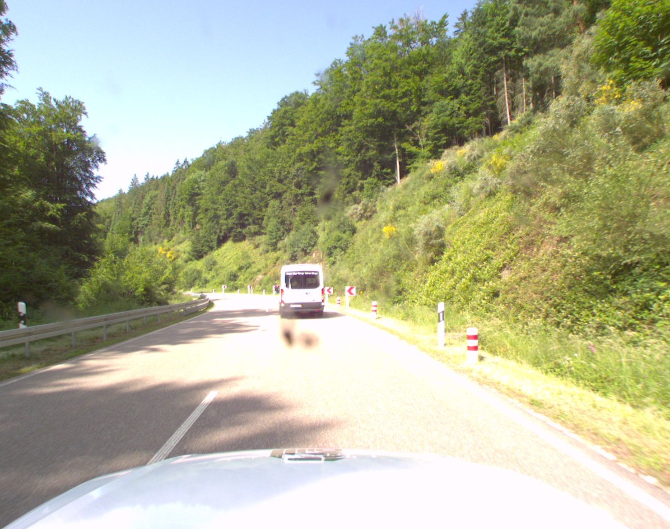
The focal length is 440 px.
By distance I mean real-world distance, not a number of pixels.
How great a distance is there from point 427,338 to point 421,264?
15402 mm

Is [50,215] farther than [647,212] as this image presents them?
Yes

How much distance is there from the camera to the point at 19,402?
222 inches

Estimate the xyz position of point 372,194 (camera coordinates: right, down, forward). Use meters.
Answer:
(5.20, -9.99, 65.43)

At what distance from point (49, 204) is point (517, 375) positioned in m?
66.7

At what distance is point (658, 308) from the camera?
26.3 feet

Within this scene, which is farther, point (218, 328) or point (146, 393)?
point (218, 328)

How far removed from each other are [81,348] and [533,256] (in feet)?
42.0

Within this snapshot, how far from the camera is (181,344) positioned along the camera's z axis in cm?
1161

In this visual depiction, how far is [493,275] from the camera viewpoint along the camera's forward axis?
16.0m

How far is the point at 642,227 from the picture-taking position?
776 centimetres

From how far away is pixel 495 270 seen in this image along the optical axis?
15.9m

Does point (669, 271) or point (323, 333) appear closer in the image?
point (669, 271)

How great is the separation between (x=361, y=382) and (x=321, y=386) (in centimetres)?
64

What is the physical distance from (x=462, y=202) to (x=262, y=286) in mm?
48497

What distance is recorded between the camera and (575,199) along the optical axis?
922cm

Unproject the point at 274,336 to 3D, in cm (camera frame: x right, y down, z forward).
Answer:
(-186, 214, 1291)

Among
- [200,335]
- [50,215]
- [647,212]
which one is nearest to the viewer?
[647,212]

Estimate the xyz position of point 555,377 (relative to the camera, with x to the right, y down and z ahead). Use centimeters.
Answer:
(364, 188, 758)

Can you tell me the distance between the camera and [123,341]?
40.9ft

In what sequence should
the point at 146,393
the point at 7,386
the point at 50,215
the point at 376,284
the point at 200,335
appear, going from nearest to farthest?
the point at 146,393
the point at 7,386
the point at 200,335
the point at 376,284
the point at 50,215

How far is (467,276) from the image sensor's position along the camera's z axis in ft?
58.0

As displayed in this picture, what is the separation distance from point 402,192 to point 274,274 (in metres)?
28.5
